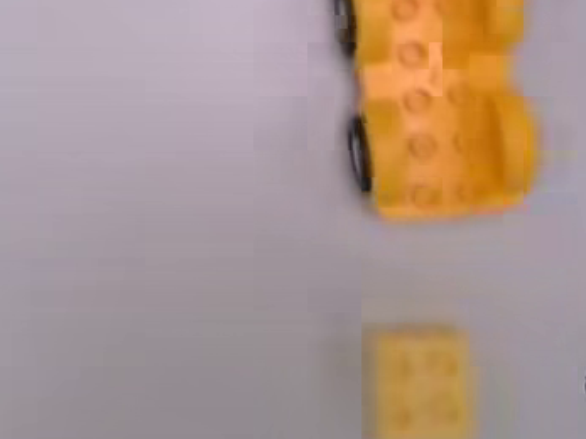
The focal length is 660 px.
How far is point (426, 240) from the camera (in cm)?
24.4
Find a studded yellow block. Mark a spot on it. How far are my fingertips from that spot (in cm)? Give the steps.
Where the fingertips would meet: pixel (271, 368), depth ≈ 9.5 cm
Studded yellow block: pixel (421, 392), depth ≈ 22.4 cm
Ahead = object depth - fingertip depth = 22.4 - 9.5 = 12.9 cm
Right of the fingertips ≈ 5.2 cm
Down from the fingertips ≈ 5.5 cm
Distance = √(ahead² + right² + down²) = √(12.9² + 5.2² + 5.5²) = 15.0 cm
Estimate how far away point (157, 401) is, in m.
0.242
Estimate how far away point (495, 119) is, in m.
0.219
